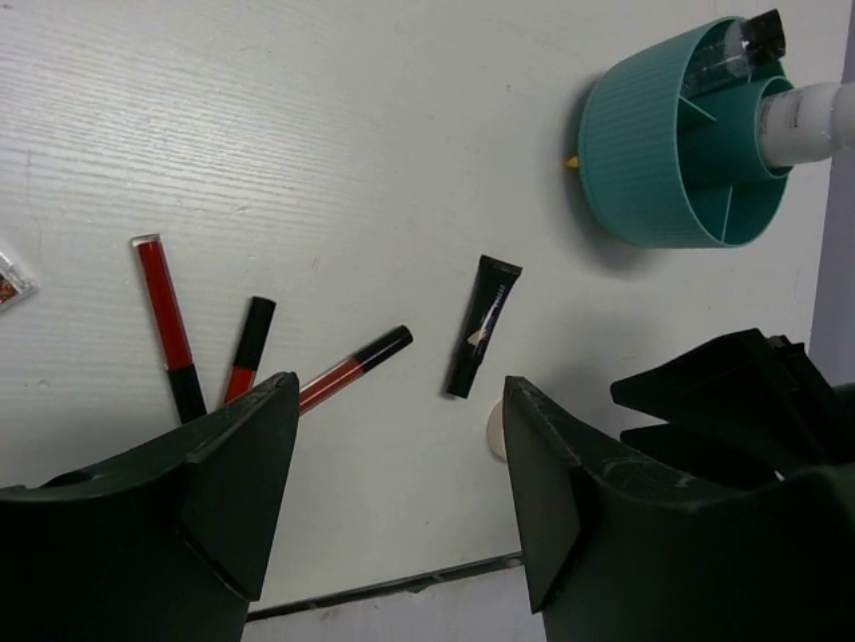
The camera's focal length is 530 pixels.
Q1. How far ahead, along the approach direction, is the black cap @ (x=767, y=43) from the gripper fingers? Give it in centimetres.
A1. 26.1 cm

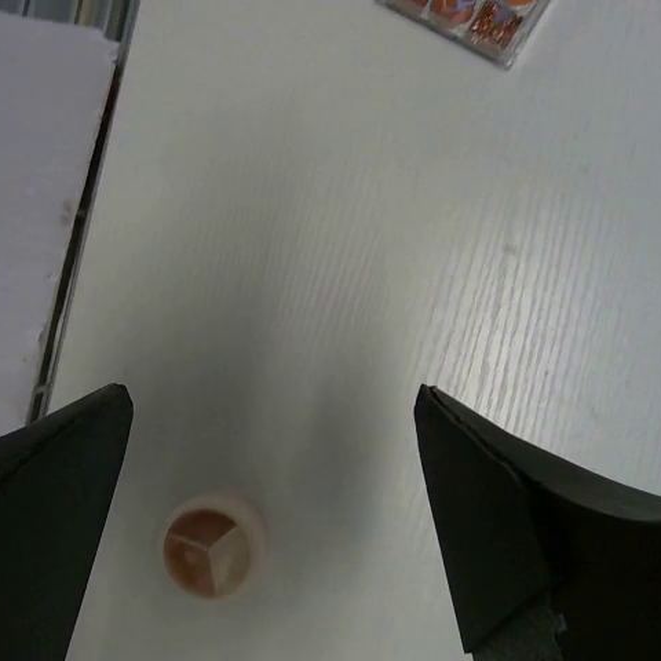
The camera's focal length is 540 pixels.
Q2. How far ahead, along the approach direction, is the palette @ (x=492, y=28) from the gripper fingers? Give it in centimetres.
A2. 18.3 cm

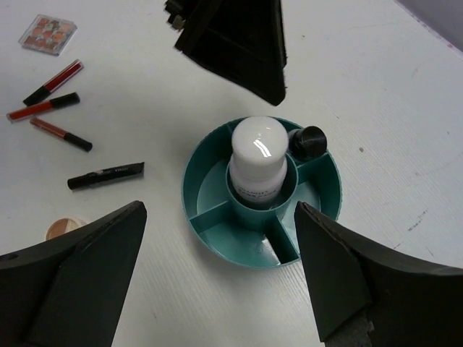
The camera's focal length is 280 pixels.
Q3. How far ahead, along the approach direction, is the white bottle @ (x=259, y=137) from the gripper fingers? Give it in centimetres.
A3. 5.0 cm

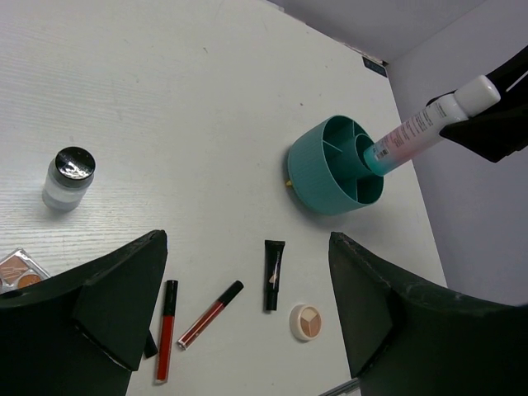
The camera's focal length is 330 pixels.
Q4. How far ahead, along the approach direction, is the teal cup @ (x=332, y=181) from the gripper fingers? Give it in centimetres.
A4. 23.1 cm

